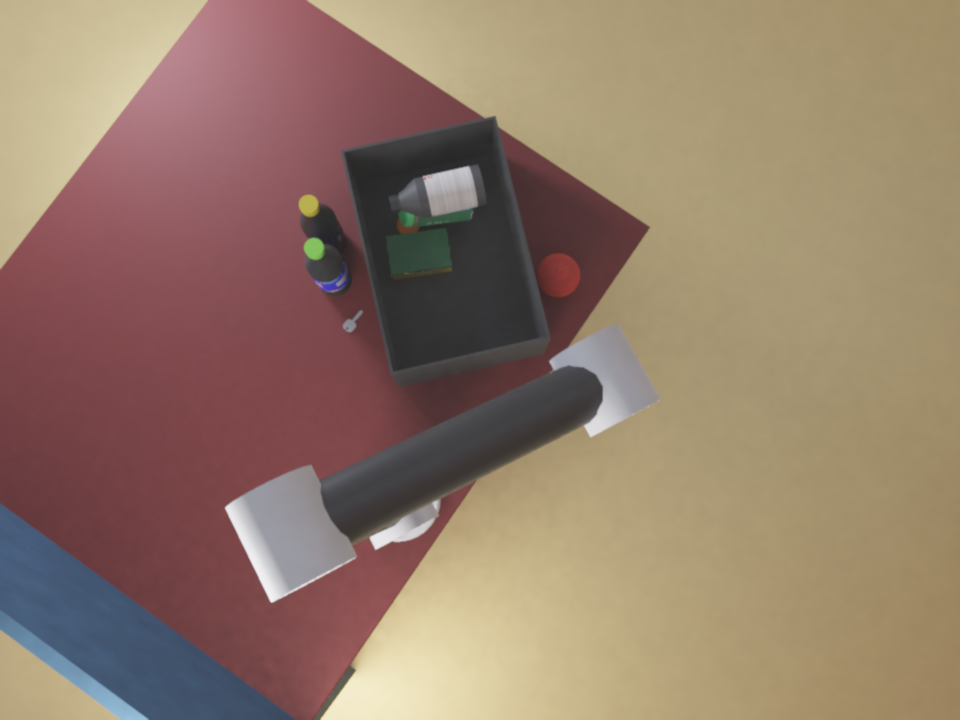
<question>What does the sponge at pixel (419, 253) measure lengthwise? Give it in cm. Use a full sentence.</question>
<answer>Judging from the image, the sponge at pixel (419, 253) is about 11 cm long.</answer>
<question>How wide do my fingers need to spread to hold the sponge at pixel (419, 253)? Give it in cm. Use a full sentence.</question>
<answer>The width of the sponge at pixel (419, 253) is 7 cm.</answer>
